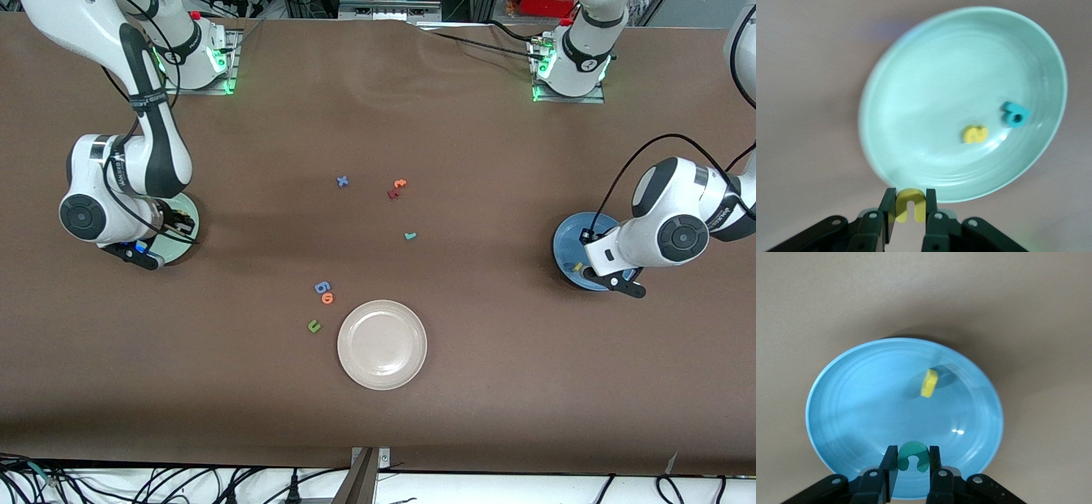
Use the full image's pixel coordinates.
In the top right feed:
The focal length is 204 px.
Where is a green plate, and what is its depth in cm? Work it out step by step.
Position in the image: (940, 89)
Opposite edges: (885, 181), (1039, 27)
Size in the image = √((1039 − 885)² + (181 − 27)²) = 218 px
Real size ≈ 19.2 cm
Depth = focal length × real size / size in the image = 204 × 19.2 / 218 = 18.0 cm
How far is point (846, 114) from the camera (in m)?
0.19
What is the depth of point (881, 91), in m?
0.17
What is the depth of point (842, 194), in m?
0.23
